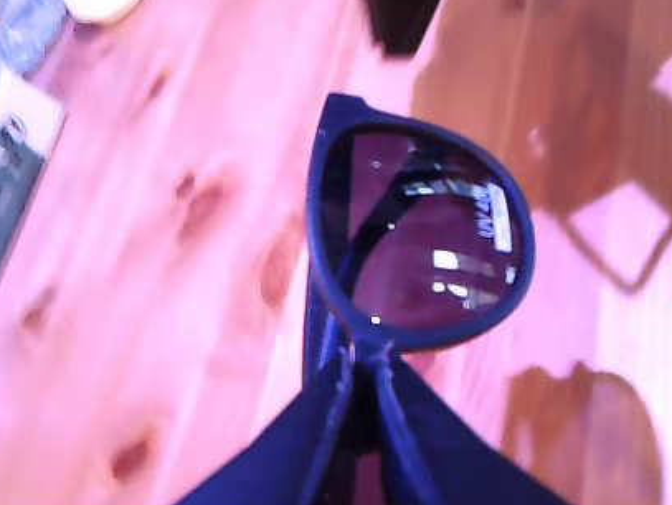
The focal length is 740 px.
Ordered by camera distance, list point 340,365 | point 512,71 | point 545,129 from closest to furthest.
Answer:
point 340,365, point 545,129, point 512,71

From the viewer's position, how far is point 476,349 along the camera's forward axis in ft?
0.878

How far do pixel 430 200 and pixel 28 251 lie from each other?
399 mm

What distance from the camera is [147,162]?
0.457 metres

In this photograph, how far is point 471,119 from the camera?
0.316m

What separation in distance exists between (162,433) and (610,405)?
0.201m

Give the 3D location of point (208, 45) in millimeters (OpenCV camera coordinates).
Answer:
(-82, -134, 477)

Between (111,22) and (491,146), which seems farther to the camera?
(111,22)

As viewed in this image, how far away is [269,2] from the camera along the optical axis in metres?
0.456

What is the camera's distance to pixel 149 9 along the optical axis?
0.554 meters

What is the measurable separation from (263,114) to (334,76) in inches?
1.90

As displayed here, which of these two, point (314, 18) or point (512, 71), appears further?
point (314, 18)

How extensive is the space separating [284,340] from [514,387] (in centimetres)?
10.8

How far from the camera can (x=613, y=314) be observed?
24.3 cm

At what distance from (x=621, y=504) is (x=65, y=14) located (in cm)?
58.6

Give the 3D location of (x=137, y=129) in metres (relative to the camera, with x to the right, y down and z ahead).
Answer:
(-0.129, -0.080, 0.483)

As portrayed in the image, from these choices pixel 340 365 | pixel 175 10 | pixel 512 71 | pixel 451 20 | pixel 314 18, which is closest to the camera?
pixel 340 365

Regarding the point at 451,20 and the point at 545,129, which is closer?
the point at 545,129

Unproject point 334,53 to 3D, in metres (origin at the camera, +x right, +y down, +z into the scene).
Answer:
(-0.001, -0.106, 0.393)

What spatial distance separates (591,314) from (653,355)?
0.94 inches

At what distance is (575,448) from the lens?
23.3cm

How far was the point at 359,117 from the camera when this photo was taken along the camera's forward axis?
165mm

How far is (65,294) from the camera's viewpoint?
0.445 m
